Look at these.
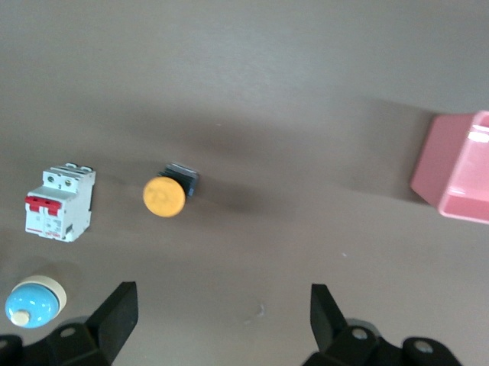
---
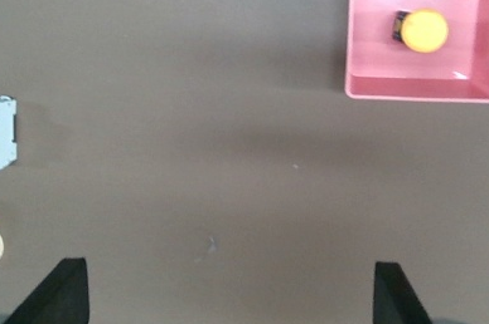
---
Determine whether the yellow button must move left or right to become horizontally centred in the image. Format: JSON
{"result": "left"}
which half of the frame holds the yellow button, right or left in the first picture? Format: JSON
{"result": "left"}
